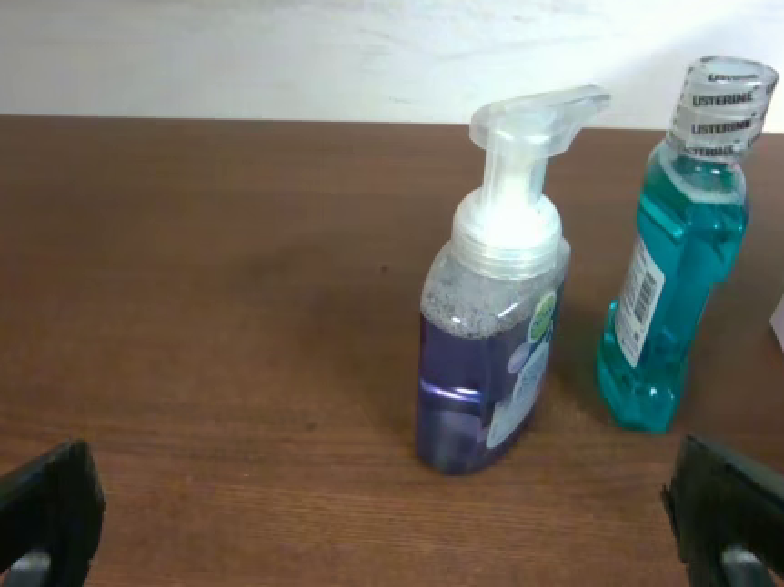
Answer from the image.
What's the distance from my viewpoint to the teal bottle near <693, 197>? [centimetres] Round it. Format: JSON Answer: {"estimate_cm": 23}
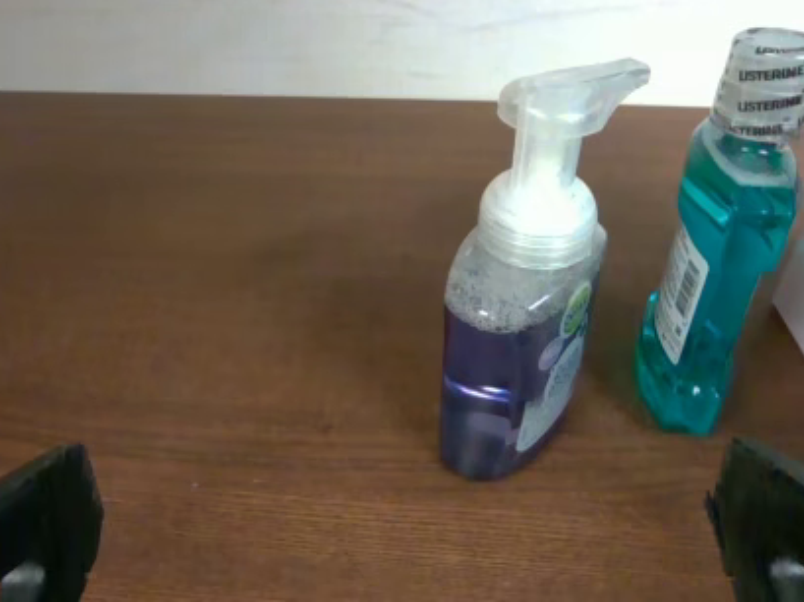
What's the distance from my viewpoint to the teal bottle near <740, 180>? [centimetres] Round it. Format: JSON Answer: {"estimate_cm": 23}
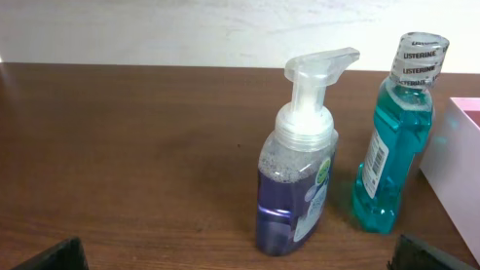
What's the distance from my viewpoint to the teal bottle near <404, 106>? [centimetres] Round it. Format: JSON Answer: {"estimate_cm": 23}
